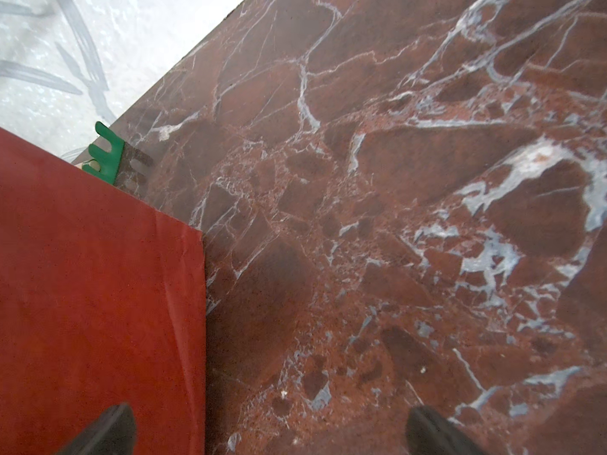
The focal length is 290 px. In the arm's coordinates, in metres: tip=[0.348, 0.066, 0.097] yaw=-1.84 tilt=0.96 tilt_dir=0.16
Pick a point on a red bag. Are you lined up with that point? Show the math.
Red bag: at (35, 284)
Where the gripper would land, going straight down: (350, 398)
Error right in the picture ≈ -0.101 m
Error up in the picture ≈ 0.046 m
Picture right, in the arm's axes = (cos(yaw), sin(yaw)) = (cos(-1.84), sin(-1.84)) = (-0.266, -0.964)
Picture up, in the arm's axes = (-sin(yaw), cos(yaw)) = (0.964, -0.266)
Move = error right × picture right + error up × picture up = -0.101 × (-0.266, -0.964) + 0.046 × (0.964, -0.266) = (0.071, 0.085) m
Goal = tip + move = (0.348, 0.066) + (0.071, 0.085) = (0.419, 0.151) m
Distance to move = √(0.071² + 0.085²) = 0.111 m
Lined up (within 0.02 m)? 0.111 ≥ 0.02, so no
